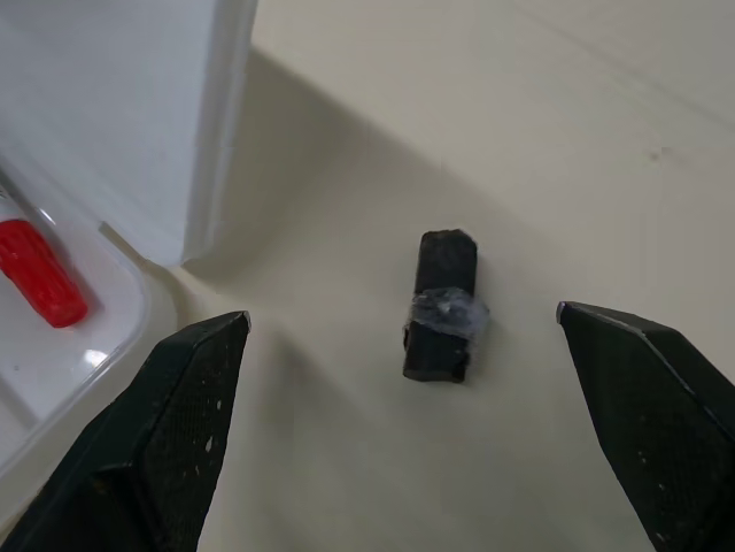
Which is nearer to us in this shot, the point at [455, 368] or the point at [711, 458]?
point at [711, 458]
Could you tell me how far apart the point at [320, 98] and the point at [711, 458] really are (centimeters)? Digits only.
14.6
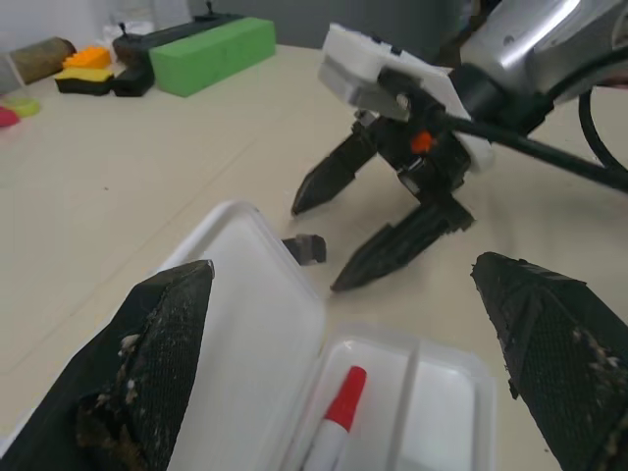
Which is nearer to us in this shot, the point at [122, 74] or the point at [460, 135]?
point at [460, 135]
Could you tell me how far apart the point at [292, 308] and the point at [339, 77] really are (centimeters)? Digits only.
11.4
